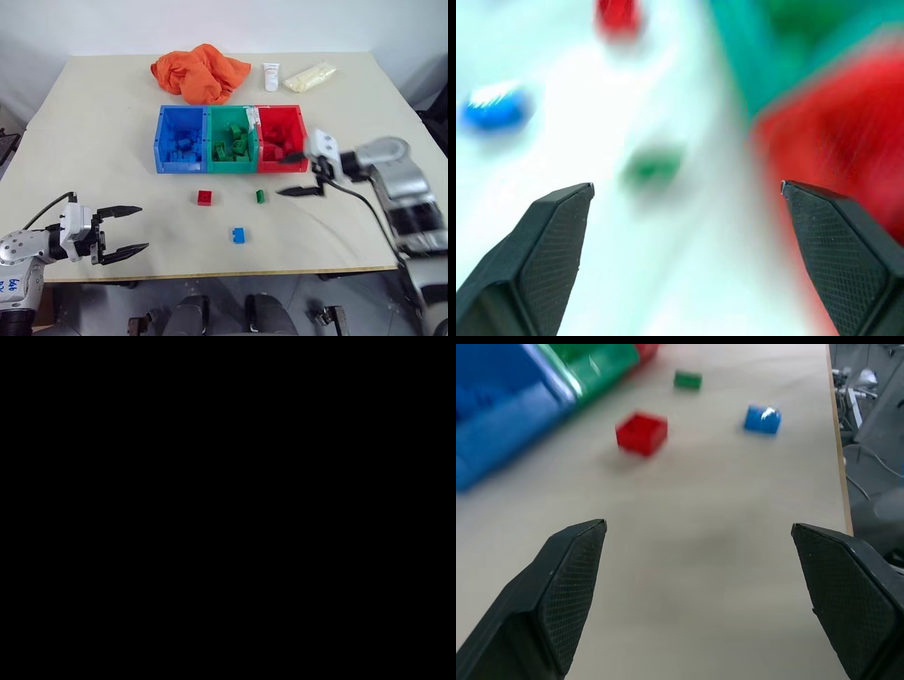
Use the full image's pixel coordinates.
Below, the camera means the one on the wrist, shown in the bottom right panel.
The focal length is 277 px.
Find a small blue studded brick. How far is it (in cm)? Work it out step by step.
Position in the image: (762, 419)
Endpoints: (745, 417), (780, 422)
Apparent size = sqrt((780 - 745)**2 + (422 - 417)**2) = 35 px
Physical size ~ 3.1 cm
Distance from the camera = focal length * physical size / apparent size = 277 * 3.1 / 35 = 24.5 cm
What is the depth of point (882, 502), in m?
0.387
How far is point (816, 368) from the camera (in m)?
0.369
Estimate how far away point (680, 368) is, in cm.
35.3
